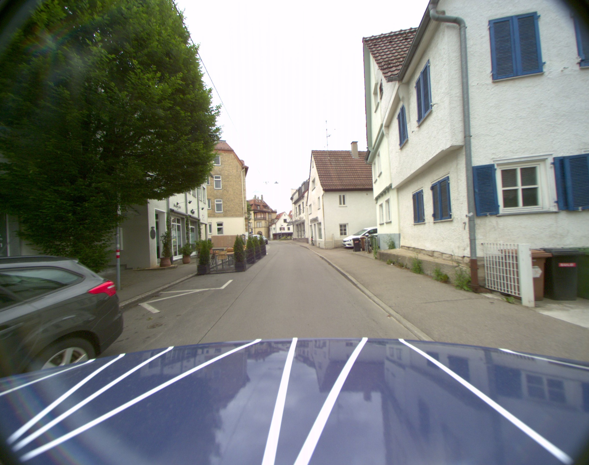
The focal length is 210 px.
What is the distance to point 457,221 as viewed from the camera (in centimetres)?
481

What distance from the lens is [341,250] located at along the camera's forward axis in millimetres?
16969

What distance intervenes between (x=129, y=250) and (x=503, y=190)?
12.8 m

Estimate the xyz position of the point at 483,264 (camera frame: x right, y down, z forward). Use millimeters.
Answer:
(3855, 610, 4240)

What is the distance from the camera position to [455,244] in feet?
16.1

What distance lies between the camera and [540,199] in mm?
4181

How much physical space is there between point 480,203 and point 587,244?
1.95m

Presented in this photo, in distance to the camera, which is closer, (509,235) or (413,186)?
(509,235)

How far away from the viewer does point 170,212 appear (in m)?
11.6

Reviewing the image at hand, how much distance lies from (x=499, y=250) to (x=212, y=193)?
30.3 m

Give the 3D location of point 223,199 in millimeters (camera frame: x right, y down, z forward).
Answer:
(-10390, -5040, 29706)

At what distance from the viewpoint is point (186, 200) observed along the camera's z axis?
14692 mm

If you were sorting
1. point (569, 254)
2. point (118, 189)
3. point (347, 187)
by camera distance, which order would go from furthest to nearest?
point (347, 187)
point (118, 189)
point (569, 254)

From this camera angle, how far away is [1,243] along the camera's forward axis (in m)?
4.79

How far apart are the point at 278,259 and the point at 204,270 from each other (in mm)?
5286

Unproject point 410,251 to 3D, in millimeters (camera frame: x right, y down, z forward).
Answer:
(4391, 623, 7900)

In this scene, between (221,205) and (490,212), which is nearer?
(490,212)

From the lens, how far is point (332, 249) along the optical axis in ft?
57.3

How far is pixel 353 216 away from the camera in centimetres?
1779

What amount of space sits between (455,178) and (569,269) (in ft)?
8.18

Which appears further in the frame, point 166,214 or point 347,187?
point 347,187

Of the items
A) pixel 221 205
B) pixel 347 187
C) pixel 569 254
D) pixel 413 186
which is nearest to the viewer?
pixel 569 254

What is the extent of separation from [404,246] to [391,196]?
2773mm
